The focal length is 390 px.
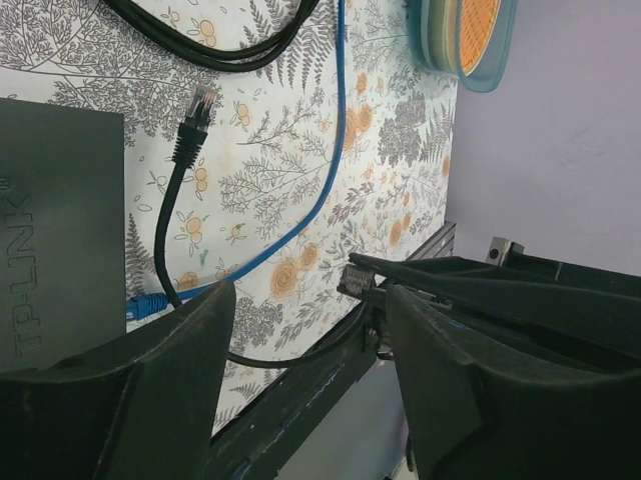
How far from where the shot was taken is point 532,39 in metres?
0.632

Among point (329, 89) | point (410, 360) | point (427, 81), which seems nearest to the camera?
point (410, 360)

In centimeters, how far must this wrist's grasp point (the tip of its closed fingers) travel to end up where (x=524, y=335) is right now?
9.1

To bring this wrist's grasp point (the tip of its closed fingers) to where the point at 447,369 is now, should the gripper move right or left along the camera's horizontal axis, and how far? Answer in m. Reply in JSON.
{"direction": "right", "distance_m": 0.029}

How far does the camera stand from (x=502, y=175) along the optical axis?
2.422 ft

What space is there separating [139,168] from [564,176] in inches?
27.79

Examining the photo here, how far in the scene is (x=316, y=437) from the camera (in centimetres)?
52.5

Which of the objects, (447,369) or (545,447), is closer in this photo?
(545,447)

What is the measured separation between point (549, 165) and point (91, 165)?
0.730 metres

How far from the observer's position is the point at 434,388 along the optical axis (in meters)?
0.090

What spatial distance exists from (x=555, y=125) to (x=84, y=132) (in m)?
0.720

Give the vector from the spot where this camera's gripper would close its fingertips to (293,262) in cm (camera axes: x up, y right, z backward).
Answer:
(-0.1, -1.7, -24.5)

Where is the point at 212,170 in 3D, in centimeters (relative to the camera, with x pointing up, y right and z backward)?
(5.3, -7.3, -28.7)

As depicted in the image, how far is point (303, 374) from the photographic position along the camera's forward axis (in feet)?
1.504

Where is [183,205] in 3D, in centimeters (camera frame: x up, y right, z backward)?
(2.7, -9.0, -27.3)

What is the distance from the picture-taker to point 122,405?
62 millimetres

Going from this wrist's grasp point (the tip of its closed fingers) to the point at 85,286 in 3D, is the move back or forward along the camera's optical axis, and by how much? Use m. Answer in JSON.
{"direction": "forward", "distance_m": 0.053}

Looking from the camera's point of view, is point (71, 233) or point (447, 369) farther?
point (71, 233)

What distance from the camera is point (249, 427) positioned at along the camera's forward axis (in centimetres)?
39.3

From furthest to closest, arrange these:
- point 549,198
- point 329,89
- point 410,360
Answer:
point 549,198 > point 329,89 > point 410,360

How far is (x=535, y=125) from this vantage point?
676 millimetres

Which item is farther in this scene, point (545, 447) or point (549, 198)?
point (549, 198)

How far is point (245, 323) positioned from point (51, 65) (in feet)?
0.781

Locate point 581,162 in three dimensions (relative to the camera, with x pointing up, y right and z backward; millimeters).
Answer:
(138, 455, -658)

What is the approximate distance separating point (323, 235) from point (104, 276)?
25.2 centimetres

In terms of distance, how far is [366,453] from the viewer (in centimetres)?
70.5

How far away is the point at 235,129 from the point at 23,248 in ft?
0.546
